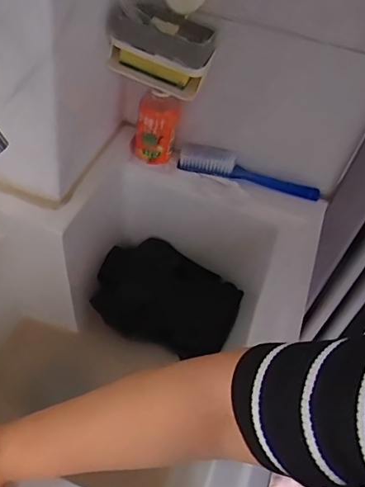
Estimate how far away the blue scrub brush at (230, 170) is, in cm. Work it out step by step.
Opposite edges: (178, 156), (318, 189)
Real span across the view ≈ 23.4 cm
Span in the image = sqrt((318 - 178)^2 + (189 - 156)^2) = 144 px
Focal length ≈ 460 px
Depth = focal length * real span / span in the image = 460 * 23.4 / 144 = 74.8 cm
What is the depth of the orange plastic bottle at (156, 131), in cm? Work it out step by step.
Opposite edges: (164, 94), (147, 163)
Real span across the view ≈ 11.6 cm
Span in the image = sqrt((164 - 147)^2 + (163 - 94)^2) = 71 px
Depth = focal length * real span / span in the image = 460 * 11.6 / 71 = 75.2 cm
